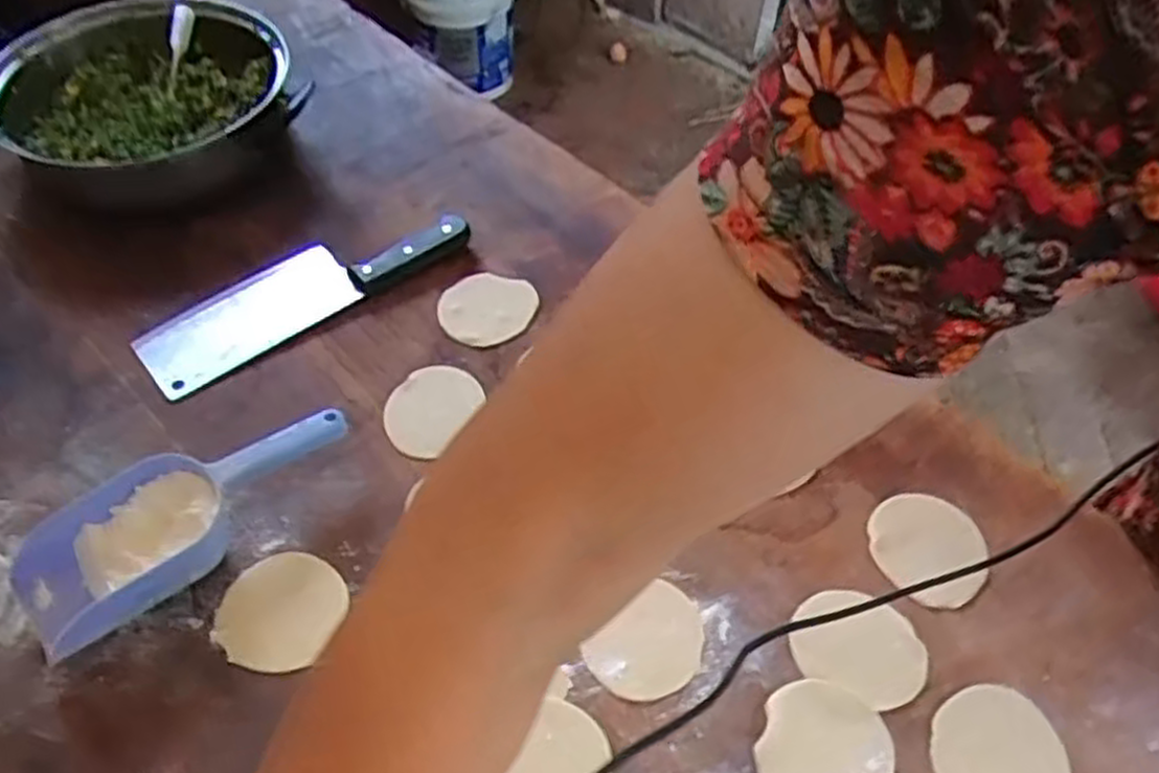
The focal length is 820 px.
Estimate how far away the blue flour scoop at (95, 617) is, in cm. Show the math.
Endpoints: (23, 609), (344, 415)
True span ≈ 24.6 cm
Span in pixels = sqrt((344 - 23)^2 + (609 - 415)^2) = 375 px
Distance from the camera = focal length * true span / span in pixels = 820 * 24.6 / 375 = 53.8 cm
